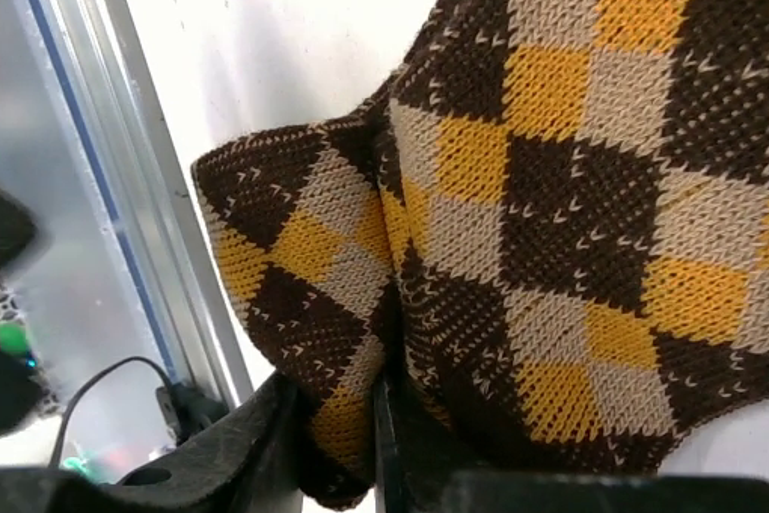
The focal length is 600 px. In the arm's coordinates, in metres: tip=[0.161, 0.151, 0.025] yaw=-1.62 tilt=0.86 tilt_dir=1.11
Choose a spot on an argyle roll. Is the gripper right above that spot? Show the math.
Argyle roll: pixel (570, 218)
Spot straight below the gripper: (390, 339)
Offset right in the image ≈ 0.050 m
Offset up in the image ≈ 0.057 m
Image right, in the arm's axes = (cos(yaw), sin(yaw)) = (cos(-1.62), sin(-1.62)) = (-0.049, -0.999)
Image up, in the arm's axes = (-sin(yaw), cos(yaw)) = (0.999, -0.049)
Move = offset right * image right + offset up * image up = 0.050 * (-0.049, -0.999) + 0.057 * (0.999, -0.049) = (0.054, -0.053) m
Goal = tip + move = (0.161, 0.151) + (0.054, -0.053) = (0.215, 0.098) m
Distance to move = sqrt(0.054^2 + (-0.053)^2) = 0.076 m
Lined up (within 0.02 m)? 0.076 >= 0.02, so no
